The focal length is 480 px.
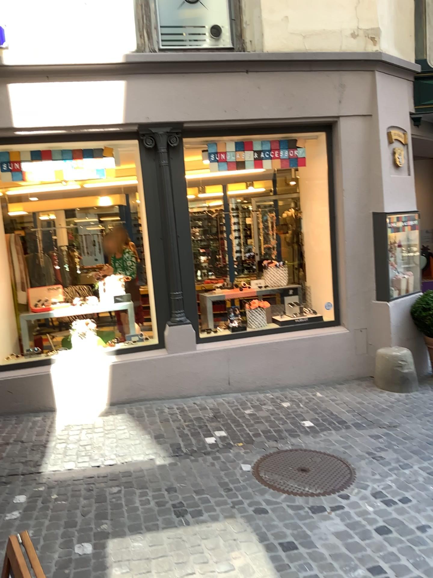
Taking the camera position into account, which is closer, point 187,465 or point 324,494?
point 324,494

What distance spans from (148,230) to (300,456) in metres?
2.62

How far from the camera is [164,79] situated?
4645 mm

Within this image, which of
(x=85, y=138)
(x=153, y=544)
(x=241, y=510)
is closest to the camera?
(x=153, y=544)

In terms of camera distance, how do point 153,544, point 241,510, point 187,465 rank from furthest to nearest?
point 187,465 > point 241,510 > point 153,544

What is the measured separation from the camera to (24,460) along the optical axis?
3727mm

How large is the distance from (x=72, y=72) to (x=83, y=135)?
0.56m

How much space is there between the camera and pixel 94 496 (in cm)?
315

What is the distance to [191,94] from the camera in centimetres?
473

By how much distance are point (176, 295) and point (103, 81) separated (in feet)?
7.11

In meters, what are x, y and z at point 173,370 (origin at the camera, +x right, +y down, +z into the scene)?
(-0.45, 0.86, 4.98)

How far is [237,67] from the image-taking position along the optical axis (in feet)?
15.7

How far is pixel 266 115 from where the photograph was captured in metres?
4.93

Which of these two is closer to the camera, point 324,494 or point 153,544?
point 153,544

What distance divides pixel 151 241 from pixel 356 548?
335cm

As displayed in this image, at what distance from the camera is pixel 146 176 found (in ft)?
15.9

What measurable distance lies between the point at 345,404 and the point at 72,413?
2671 mm

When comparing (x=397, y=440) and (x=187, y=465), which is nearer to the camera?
(x=187, y=465)

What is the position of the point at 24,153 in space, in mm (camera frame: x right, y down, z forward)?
(-1829, -1269, 4574)

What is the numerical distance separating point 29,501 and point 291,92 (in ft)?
14.3

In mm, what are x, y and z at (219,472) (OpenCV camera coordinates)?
(10, 1324, 3457)

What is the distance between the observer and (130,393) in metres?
4.95

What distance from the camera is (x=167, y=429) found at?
427 cm
